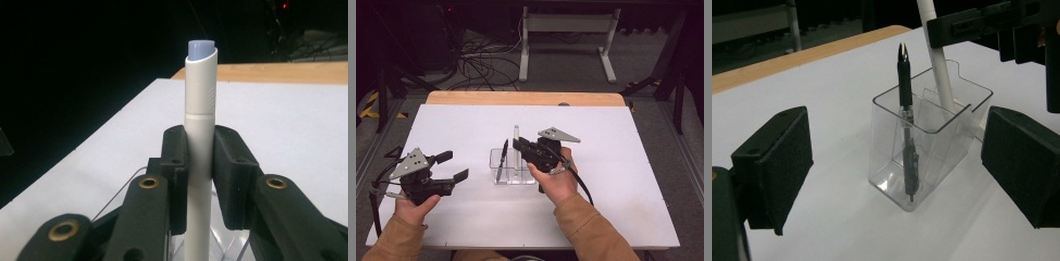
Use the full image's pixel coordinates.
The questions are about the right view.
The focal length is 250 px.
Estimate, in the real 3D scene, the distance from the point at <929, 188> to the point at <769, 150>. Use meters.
0.192 m
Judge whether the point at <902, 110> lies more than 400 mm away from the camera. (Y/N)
N
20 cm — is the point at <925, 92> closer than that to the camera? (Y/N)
N
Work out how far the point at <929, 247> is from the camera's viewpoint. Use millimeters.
217 mm
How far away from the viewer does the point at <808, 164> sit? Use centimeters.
10.4 cm
